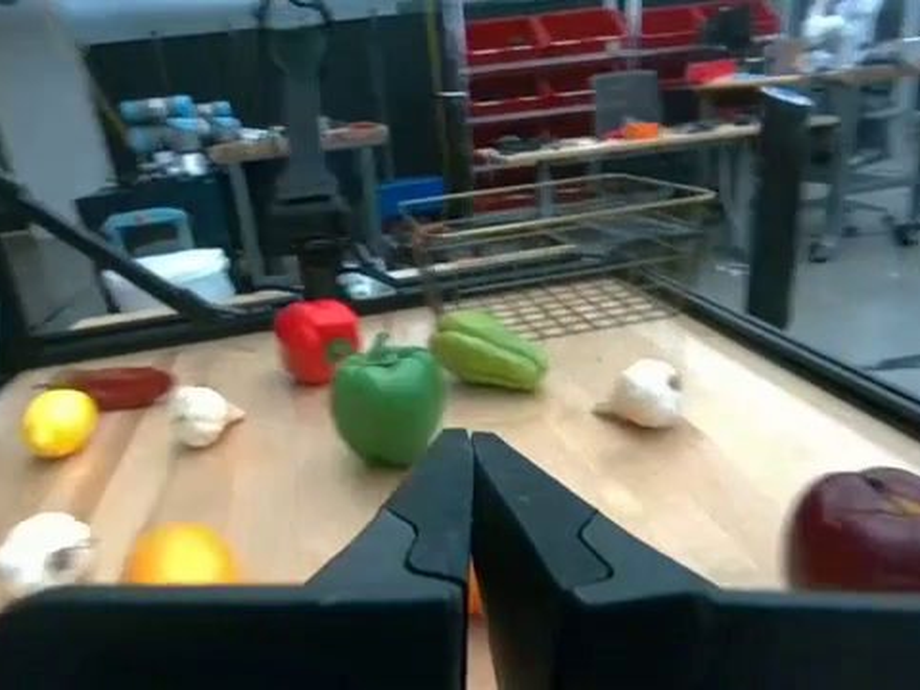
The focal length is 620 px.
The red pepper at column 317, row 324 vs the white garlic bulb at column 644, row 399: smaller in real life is the white garlic bulb.
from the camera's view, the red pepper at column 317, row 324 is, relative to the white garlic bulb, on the left.
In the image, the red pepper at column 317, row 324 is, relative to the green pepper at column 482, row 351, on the left.
